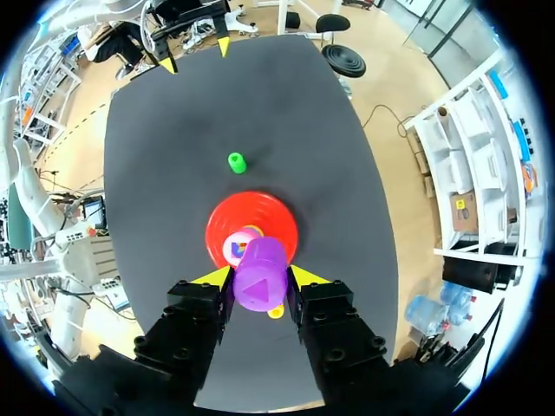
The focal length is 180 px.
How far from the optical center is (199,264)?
33.7cm

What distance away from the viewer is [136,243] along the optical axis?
34.1cm

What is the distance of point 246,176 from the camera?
35.4 cm

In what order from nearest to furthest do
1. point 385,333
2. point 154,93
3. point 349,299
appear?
point 349,299, point 385,333, point 154,93

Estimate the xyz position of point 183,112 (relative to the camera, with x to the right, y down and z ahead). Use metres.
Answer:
(-0.200, -0.216, 0.369)

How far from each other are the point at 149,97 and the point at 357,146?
558 millimetres

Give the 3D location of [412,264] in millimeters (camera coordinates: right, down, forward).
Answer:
(1135, 489, 1036)

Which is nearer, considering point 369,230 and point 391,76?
point 369,230

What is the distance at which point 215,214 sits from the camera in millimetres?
325

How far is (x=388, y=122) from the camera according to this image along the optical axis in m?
1.133

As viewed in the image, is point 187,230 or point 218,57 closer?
point 187,230

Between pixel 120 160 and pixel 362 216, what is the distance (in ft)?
1.954

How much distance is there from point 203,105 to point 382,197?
0.460 meters

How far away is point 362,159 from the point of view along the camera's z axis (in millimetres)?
355

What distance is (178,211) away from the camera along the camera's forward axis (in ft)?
1.141

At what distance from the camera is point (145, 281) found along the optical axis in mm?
332

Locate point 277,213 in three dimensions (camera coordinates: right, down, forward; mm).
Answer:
(19, 20, 325)

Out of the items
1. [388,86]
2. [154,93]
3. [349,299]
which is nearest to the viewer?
[349,299]

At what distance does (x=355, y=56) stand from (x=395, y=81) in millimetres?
805

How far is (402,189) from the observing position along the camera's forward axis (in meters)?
1.086

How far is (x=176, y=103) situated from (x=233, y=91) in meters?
0.149

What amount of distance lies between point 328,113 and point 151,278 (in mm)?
552
